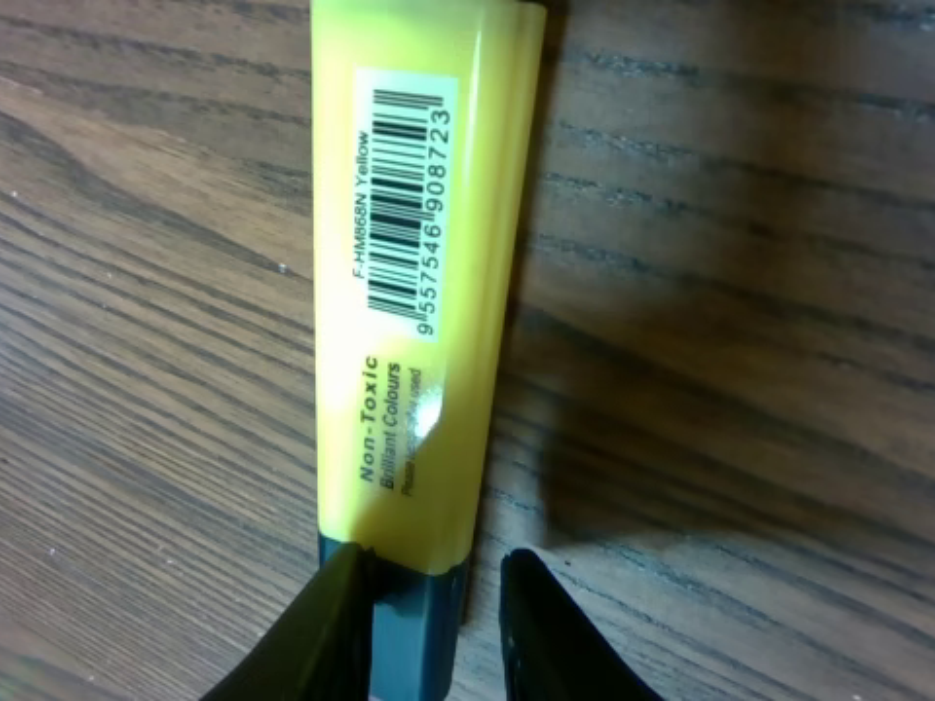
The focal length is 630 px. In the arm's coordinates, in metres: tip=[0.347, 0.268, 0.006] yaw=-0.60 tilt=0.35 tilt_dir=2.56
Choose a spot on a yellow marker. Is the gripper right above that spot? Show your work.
Yellow marker: at (425, 65)
Spot straight below the gripper: (443, 579)
Gap right in the picture ~ -0.003 m
Gap up in the picture ~ 0.070 m
Picture right, in the arm's axes = (cos(yaw), sin(yaw)) = (cos(-0.60), sin(-0.60)) = (0.825, -0.565)
Picture up, in the arm's axes = (-sin(yaw), cos(yaw)) = (0.565, 0.825)
Move = gap right * picture right + gap up * picture up = -0.003 * (0.825, -0.565) + 0.070 * (0.565, 0.825) = (0.037, 0.059) m
Target = tip + move = (0.347, 0.268) + (0.037, 0.059) = (0.384, 0.327) m
Length of the move = sqrt(0.037**2 + 0.059**2) = 0.070 m
Lined up (within 0.02 m)? 0.070 >= 0.02, so no
